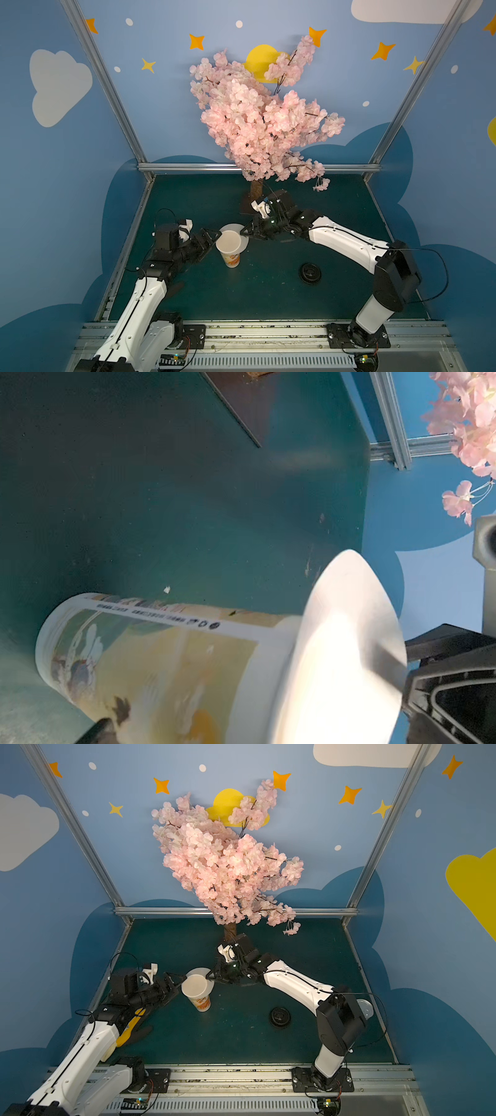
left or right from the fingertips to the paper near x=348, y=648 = right
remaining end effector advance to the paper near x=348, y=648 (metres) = 0.034
